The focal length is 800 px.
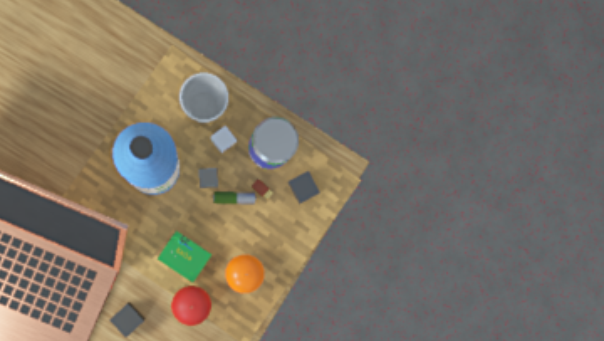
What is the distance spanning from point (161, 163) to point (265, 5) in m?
1.172

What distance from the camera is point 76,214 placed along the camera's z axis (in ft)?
3.796

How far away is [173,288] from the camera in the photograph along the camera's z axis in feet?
4.389

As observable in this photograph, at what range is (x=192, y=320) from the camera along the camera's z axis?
4.209 feet

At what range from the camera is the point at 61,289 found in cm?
130.3

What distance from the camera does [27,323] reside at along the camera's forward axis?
1.292m

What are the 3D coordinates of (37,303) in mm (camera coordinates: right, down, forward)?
(-438, 219, 1296)

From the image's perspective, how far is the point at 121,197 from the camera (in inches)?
52.77

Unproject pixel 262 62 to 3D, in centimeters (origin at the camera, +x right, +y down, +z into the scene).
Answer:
(-10.7, -28.7, 216.9)

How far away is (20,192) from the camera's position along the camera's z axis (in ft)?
3.794

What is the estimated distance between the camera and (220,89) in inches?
51.79

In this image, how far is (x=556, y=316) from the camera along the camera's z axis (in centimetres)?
221.3

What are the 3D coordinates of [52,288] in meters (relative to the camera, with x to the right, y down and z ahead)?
(-0.414, 0.194, 1.303)
